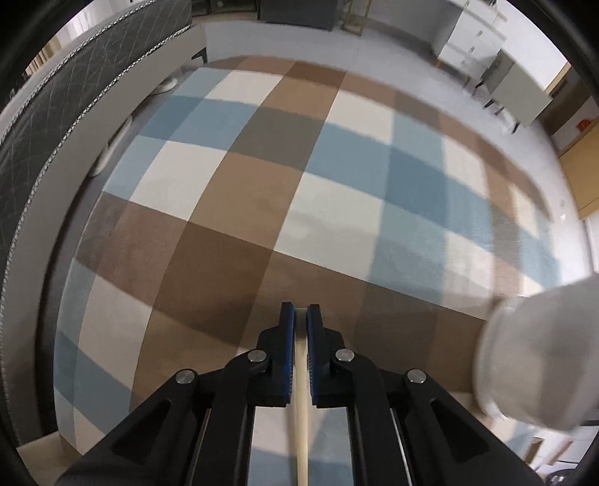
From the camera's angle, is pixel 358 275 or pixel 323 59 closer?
pixel 358 275

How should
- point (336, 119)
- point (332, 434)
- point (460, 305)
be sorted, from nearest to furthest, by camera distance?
point (332, 434)
point (460, 305)
point (336, 119)

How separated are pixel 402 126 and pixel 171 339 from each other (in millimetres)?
266

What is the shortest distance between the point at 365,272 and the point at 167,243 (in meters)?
0.132

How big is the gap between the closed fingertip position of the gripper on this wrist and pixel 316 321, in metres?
0.037

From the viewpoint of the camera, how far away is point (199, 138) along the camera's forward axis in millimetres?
161

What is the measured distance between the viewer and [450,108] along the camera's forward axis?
0.220 metres

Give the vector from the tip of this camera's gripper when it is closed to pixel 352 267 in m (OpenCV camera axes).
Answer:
(0.034, -0.027, 0.013)

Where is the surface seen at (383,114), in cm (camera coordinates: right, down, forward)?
(8.5, -14.2, 19.0)

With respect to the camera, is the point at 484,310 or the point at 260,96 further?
the point at 260,96

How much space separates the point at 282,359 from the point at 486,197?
0.250m

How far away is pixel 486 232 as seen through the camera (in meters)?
0.166

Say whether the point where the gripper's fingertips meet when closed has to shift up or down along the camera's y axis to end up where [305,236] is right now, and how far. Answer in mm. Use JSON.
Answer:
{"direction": "up", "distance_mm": 47}

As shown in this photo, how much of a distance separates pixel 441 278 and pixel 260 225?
135 mm

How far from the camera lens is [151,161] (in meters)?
0.152

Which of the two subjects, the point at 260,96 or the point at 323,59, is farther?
the point at 323,59

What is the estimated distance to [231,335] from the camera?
0.125 meters

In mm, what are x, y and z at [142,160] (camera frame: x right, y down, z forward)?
(-133, -80, 151)

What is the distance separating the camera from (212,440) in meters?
0.037

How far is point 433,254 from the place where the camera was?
15.3 centimetres

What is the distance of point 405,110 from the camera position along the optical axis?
19.8 cm

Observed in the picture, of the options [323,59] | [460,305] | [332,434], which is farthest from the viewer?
[323,59]

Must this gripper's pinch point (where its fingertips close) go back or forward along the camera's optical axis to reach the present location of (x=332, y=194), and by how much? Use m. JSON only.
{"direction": "forward", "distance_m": 0.026}

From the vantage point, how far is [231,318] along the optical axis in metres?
0.128

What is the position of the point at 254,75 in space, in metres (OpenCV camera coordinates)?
(-0.048, -0.196, 0.192)

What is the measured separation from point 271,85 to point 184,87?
99 mm

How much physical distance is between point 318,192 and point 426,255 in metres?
0.091
